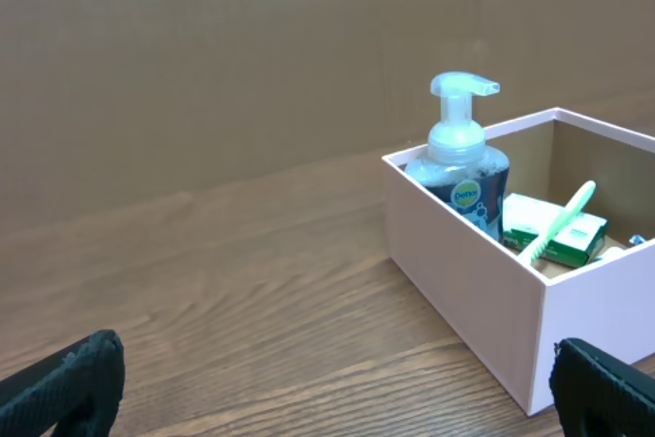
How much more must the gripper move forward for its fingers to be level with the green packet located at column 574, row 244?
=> 23.1 cm
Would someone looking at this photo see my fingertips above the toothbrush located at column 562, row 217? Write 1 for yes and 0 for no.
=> 0
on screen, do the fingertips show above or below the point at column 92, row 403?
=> above
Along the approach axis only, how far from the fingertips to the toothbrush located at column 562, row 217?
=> 25.4 cm
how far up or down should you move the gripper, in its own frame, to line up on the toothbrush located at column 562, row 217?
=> down by 10.5 cm
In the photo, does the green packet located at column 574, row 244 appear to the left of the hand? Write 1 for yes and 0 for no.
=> 0
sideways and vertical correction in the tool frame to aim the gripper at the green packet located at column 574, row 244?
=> right by 19.0 cm, down by 11.7 cm
